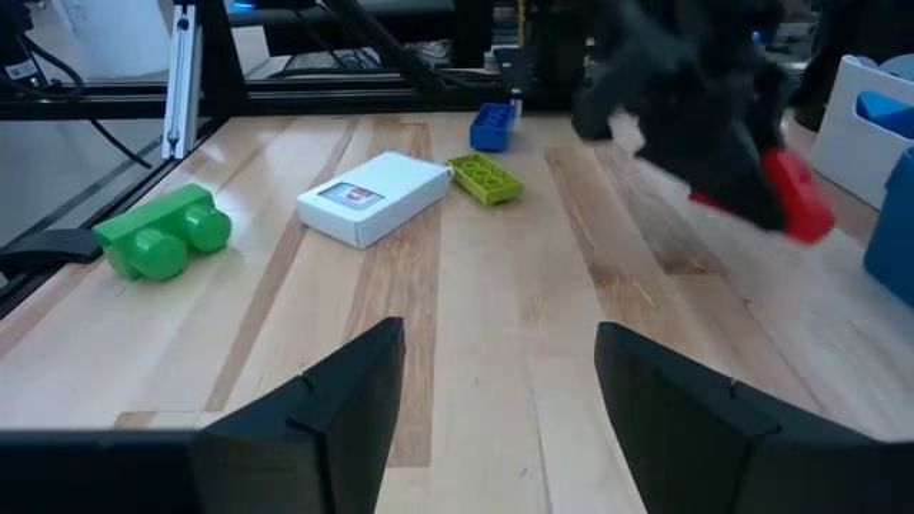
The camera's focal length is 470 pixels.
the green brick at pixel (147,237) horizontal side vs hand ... left
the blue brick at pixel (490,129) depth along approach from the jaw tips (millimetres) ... 317
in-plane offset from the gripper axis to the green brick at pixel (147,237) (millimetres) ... 185 left, 24 down
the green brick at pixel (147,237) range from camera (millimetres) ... 260
